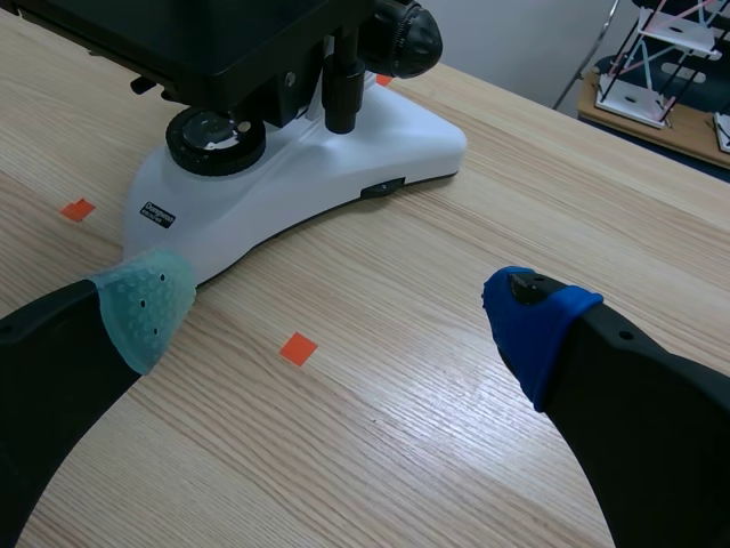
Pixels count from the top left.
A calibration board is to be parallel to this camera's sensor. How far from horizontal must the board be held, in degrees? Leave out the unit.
34
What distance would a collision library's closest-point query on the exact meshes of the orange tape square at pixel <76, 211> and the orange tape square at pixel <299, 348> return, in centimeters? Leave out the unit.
20
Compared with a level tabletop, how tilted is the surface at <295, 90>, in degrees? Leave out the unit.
80
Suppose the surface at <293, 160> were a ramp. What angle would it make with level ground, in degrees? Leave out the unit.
41
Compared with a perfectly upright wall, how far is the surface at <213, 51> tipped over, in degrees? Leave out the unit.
88
